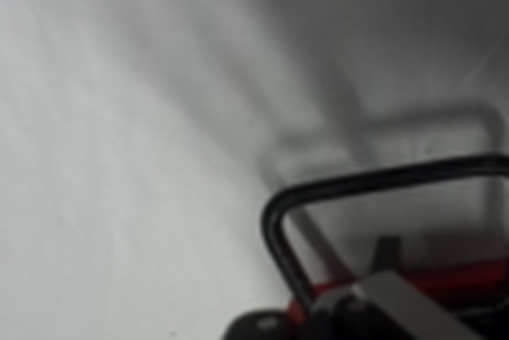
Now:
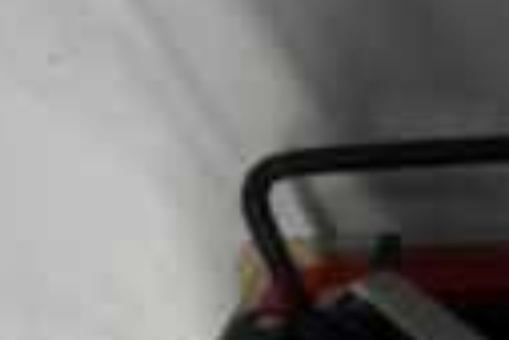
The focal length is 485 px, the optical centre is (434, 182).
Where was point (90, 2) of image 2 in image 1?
[200, 302]
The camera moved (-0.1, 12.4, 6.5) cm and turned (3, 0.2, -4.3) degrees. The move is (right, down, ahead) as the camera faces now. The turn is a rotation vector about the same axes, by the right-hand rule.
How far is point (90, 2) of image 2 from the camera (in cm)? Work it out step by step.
Match in image 1: (200, 302)
Lens distortion: small
With the camera's turn undone = (200, 302) rotated by (-3, -0.2, 4.3) degrees = (185, 311)
Parallax in y = 311 - 2 = 309 px
Pixels from centre = 311 - 182 = 129 px
Depth = (focal length · move down - pixels from centre · move ahead) / parallax = (485 · 12.4 - 129 · 6.5) / 309 = (6014 - 838.5) / 309 = 5175.5 / 309 = 16.7 cm
